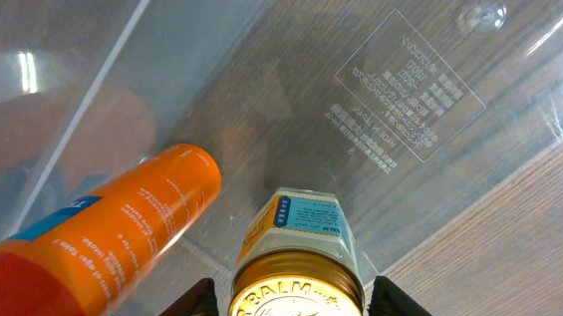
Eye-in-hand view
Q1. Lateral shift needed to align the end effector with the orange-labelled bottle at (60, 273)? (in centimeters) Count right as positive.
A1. -4.4

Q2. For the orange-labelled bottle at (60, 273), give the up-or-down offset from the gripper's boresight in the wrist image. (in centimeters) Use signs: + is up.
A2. +3.0

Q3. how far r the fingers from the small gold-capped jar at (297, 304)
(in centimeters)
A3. 1.0

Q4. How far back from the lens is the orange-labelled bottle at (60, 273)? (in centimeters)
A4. 6.1

